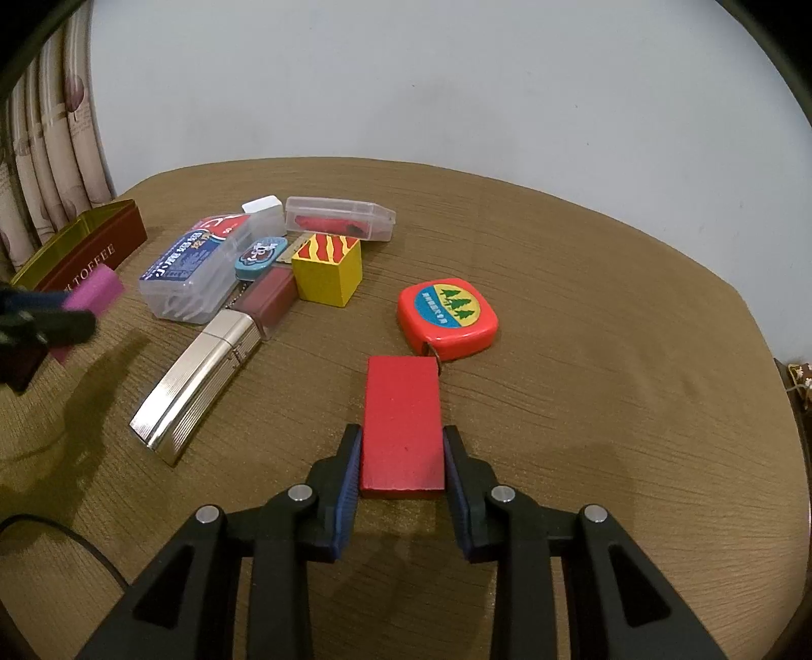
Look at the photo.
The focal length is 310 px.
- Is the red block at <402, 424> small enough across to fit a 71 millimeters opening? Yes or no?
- yes
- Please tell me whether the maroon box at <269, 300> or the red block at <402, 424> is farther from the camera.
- It would be the maroon box.
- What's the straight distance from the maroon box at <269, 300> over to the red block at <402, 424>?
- They're about 10.0 centimeters apart.
